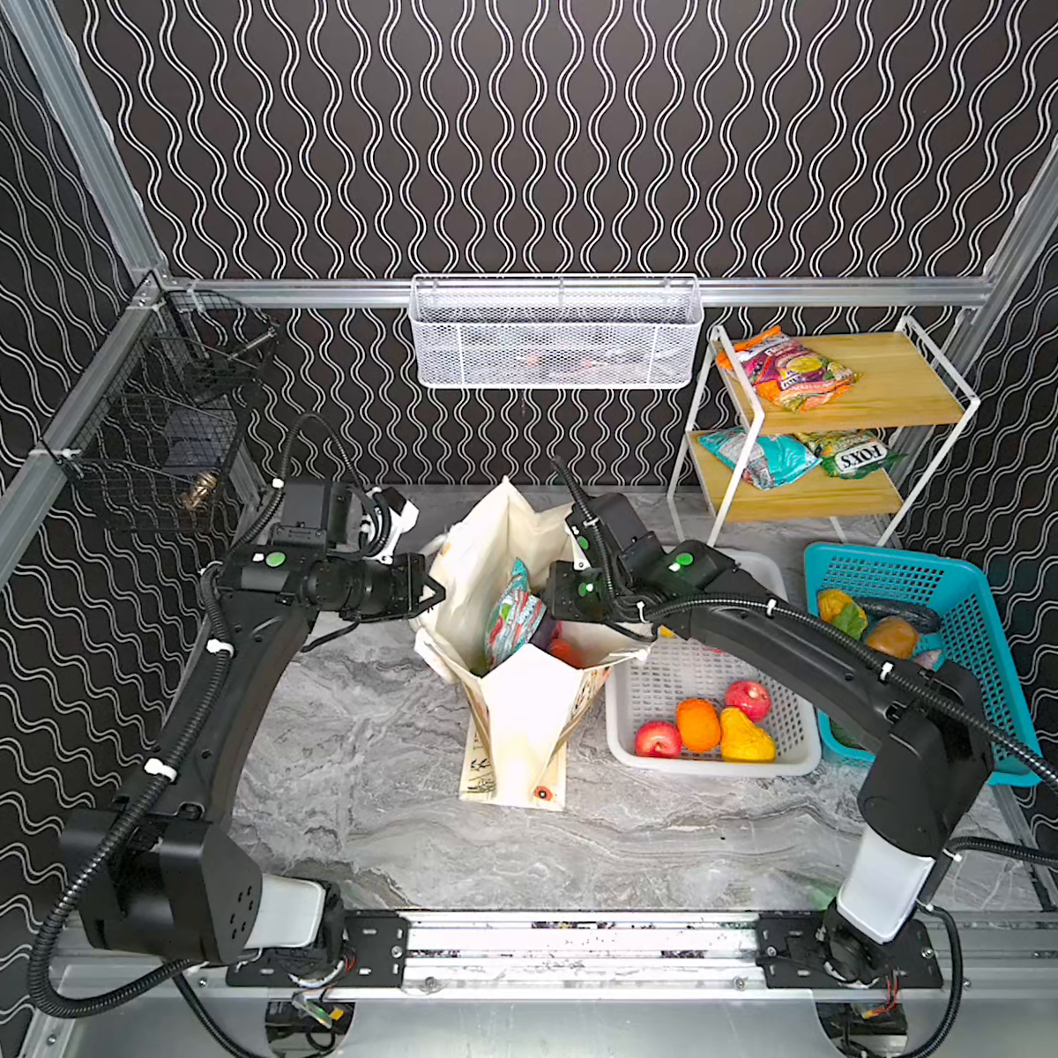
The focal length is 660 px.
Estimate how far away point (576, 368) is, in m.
0.91
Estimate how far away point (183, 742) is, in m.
0.44
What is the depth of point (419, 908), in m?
0.79
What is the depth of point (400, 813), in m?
0.86
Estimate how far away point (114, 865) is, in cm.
43.9
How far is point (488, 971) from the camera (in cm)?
75.4
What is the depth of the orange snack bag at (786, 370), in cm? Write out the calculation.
Actual size ~ 14.9 cm
Endpoints: (737, 344), (836, 397)
Size in pixels = sqrt((836 - 737)**2 + (397 - 344)**2) = 112 px
Distance = focal length * actual size / size in pixels = 660 * 14.9 / 112 = 87.8 cm
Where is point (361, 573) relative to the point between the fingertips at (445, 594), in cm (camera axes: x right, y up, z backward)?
-6.8, 2.8, 12.2
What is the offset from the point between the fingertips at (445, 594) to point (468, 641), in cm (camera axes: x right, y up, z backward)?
1.5, -7.2, -13.1
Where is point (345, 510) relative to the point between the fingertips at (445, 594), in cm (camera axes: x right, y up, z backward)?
-8.0, 9.0, 13.8
